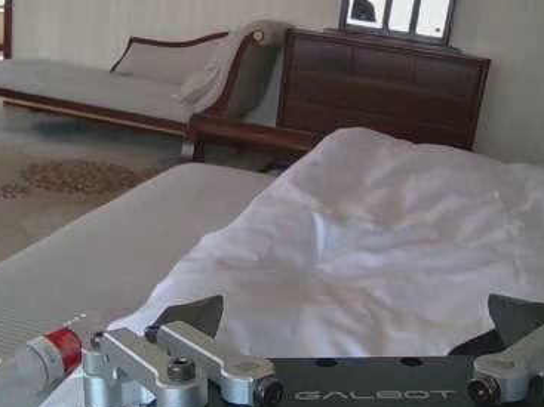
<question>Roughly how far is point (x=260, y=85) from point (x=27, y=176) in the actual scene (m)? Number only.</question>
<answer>1.36</answer>
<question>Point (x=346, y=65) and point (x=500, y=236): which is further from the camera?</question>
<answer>point (x=346, y=65)</answer>
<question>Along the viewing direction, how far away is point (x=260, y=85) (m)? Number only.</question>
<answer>3.47</answer>
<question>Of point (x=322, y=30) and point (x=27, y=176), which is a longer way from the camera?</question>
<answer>point (x=322, y=30)</answer>
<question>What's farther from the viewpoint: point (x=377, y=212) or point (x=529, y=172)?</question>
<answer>point (x=529, y=172)</answer>
